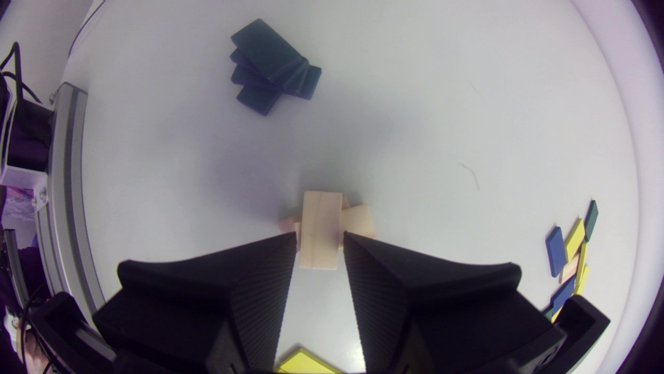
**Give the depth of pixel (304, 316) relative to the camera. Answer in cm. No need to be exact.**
12 centimetres

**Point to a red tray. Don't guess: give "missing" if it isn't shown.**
missing

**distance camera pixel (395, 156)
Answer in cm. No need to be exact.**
13 centimetres

